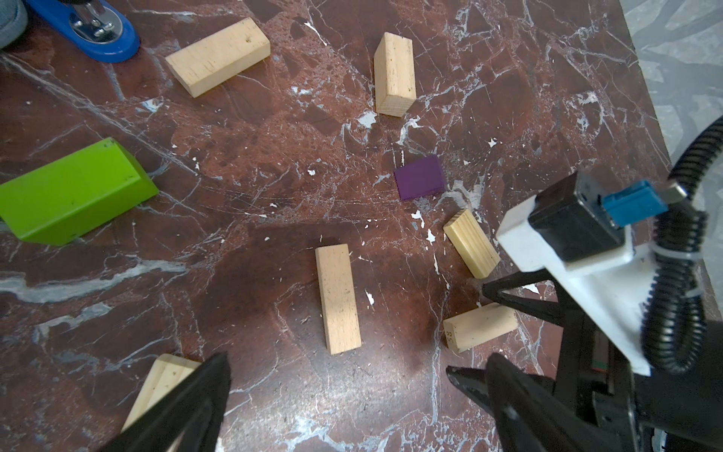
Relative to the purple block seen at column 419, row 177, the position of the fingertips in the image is lower.
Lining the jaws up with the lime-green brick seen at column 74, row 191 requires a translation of 0.16 m to the left and 0.04 m up.
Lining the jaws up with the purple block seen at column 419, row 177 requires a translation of 0.06 m to the right and 0.02 m up.
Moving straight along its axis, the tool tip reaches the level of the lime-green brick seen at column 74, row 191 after 0.08 m.
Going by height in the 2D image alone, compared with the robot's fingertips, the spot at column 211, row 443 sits lower.
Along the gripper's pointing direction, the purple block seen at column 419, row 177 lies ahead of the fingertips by 0.17 m.
